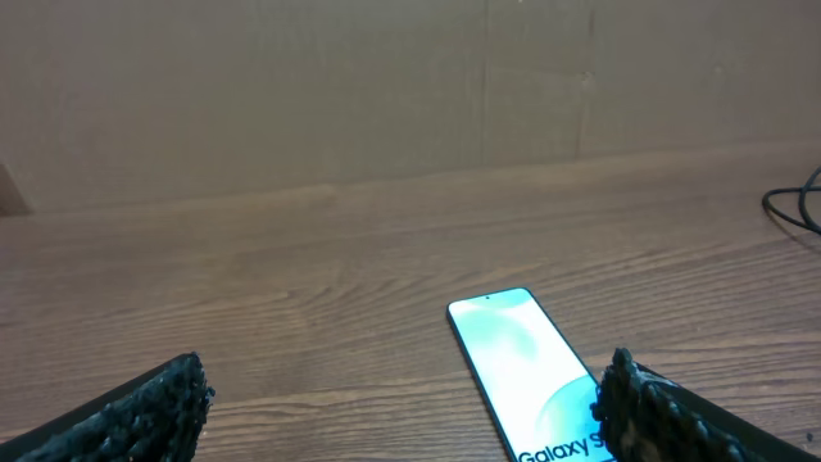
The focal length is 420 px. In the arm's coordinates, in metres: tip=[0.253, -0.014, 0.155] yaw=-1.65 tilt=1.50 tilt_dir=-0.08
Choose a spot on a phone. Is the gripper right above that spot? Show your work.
Phone: pixel (531, 374)
Where the gripper would land: below the image
Gap right in the image: about 0.075 m
Gap up in the image: about 0.134 m
Image right, in the arm's axes = (cos(yaw), sin(yaw)) = (cos(-1.65), sin(-1.65)) = (-0.079, -0.997)
Image up, in the arm's axes = (-sin(yaw), cos(yaw)) = (0.997, -0.079)
Move = gap right * image right + gap up * image up = 0.075 * (-0.079, -0.997) + 0.134 * (0.997, -0.079) = (0.128, -0.085) m
Goal = tip + move = (0.253, -0.014) + (0.128, -0.085) = (0.381, -0.099) m
Distance to move = sqrt(0.128^2 + (-0.085)^2) = 0.154 m
Lined up (within 0.02 m)? 0.154 >= 0.02, so no
